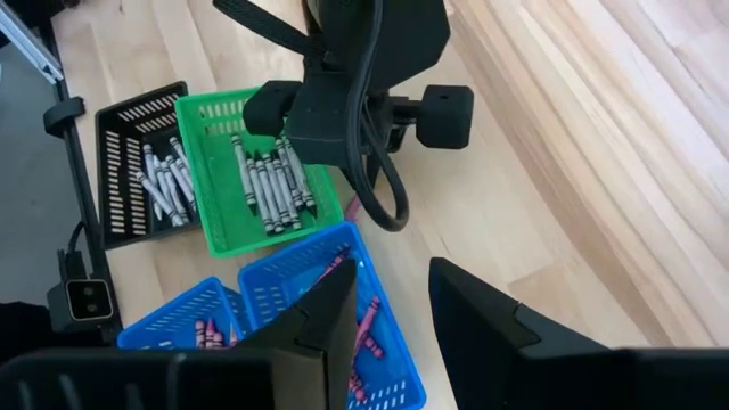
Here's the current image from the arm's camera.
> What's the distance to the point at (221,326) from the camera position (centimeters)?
Approximately 36.6 cm.
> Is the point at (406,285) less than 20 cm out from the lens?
Nope.
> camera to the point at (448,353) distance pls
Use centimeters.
Approximately 8.8 cm.
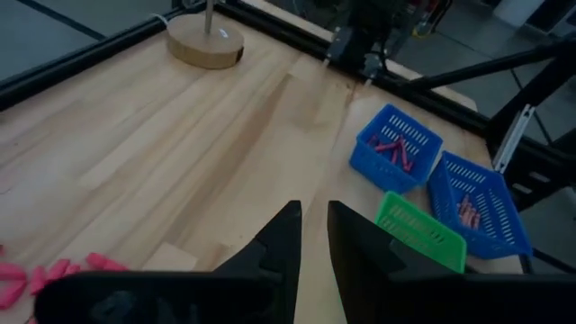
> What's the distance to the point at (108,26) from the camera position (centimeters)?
Approximately 194.3 cm.
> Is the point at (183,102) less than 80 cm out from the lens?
Yep.
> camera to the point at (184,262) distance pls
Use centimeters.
Approximately 29.4 cm.
